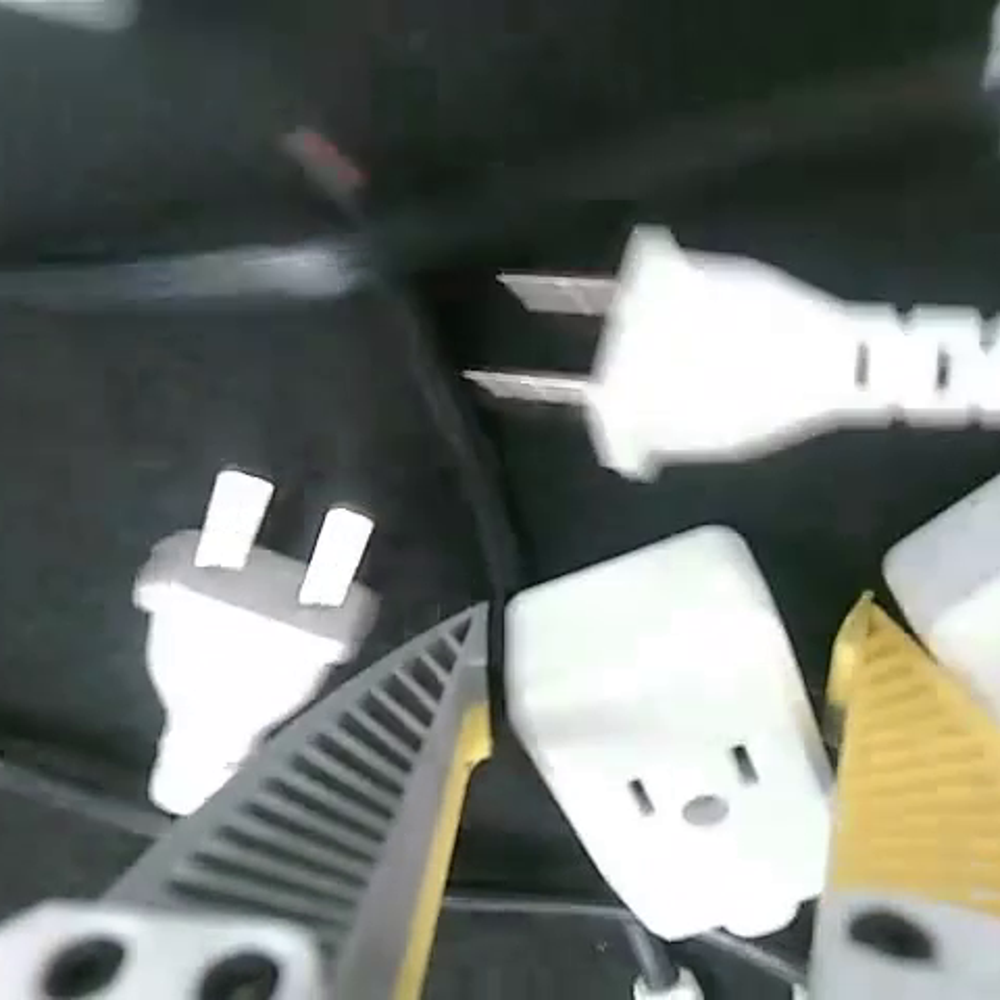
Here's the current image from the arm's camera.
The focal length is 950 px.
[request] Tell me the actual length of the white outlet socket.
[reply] roughly 5.0 centimeters
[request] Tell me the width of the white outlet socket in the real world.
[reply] roughly 3.1 centimeters
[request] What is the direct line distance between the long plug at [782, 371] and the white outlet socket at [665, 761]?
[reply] roughly 4.5 centimeters
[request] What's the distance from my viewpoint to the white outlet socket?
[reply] roughly 10.6 centimeters
